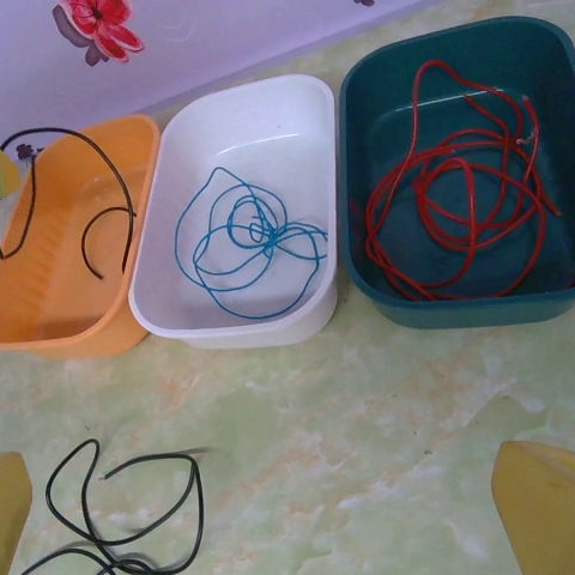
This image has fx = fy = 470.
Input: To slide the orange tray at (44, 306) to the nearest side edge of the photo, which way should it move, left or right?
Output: left
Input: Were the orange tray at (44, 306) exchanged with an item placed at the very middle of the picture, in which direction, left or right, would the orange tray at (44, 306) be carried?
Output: right
